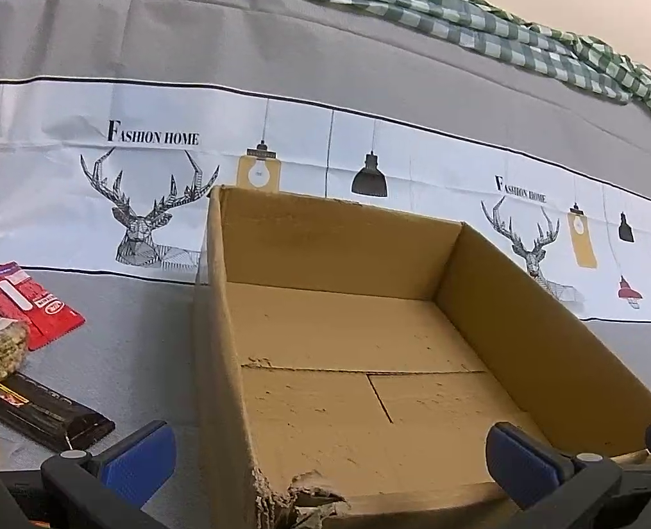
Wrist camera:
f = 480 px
The depth of point (x=572, y=231) exceeds that of point (x=368, y=211) by 344 mm.
The scene depth at point (x=140, y=476) is 105 mm.
Relative to the camera, point (x=202, y=179) sits at a depth of 619 mm.
As the crow flies, point (x=140, y=476) to point (x=292, y=61) is 639 mm.
From the viewpoint of this photo, point (x=294, y=89) is 651 mm away.
